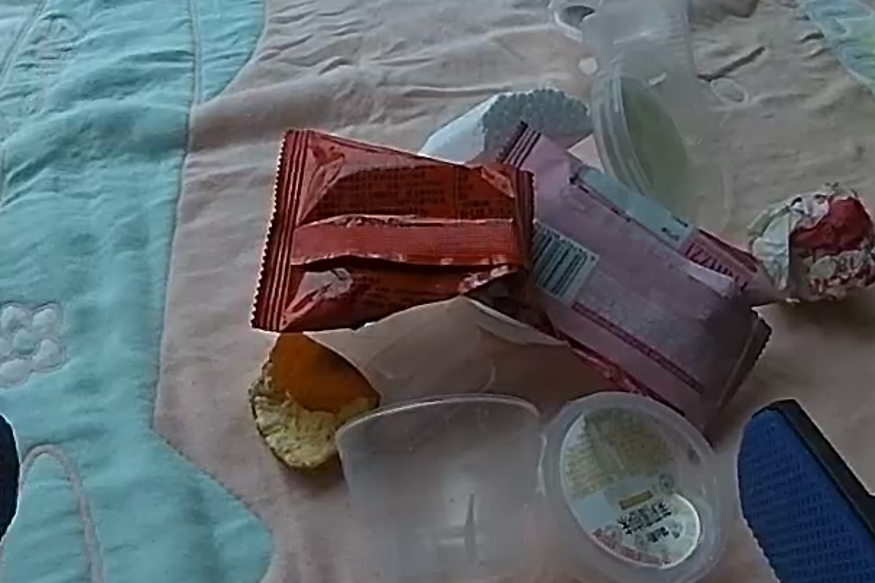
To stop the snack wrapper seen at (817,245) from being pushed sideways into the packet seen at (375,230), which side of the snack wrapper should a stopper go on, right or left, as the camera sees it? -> Left
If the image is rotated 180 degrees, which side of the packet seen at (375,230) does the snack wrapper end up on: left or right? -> Left
